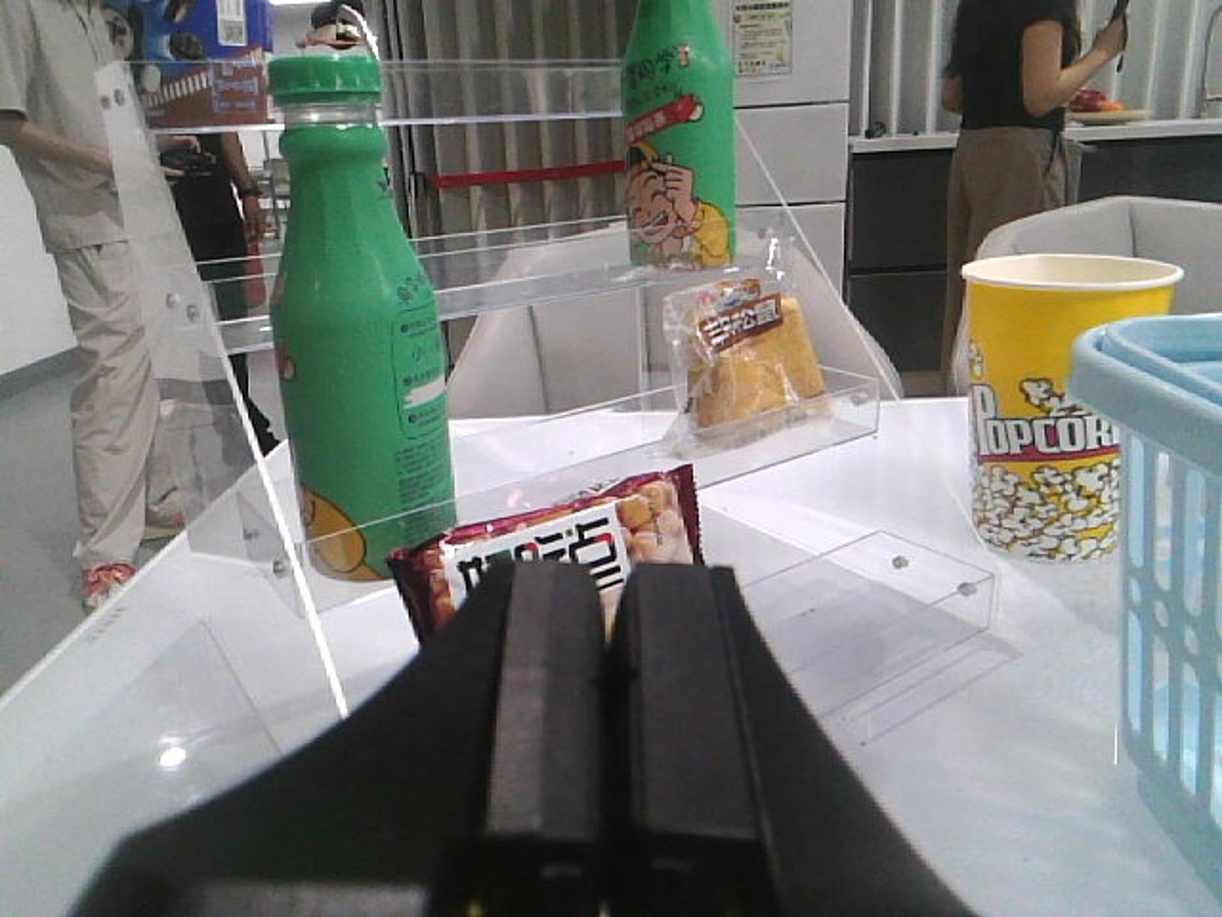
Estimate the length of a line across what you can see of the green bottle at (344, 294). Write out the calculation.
Physical span ≈ 6.1 cm
Opposite edges: (272, 305), (430, 282)
Span in the image = sqrt((430 - 272)^2 + (305 - 282)^2) = 160 px
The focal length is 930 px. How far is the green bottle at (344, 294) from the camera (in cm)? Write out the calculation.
Depth = focal length * physical span / span in the image = 930 * 6.1 / 160 = 35.5 cm
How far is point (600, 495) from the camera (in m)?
0.399
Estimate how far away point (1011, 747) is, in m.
0.419
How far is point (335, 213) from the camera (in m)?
0.353
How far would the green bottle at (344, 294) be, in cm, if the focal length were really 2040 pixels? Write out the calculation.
Depth = focal length * physical span / span in the image = 2040 * 6.1 / 160 = 77.8 cm
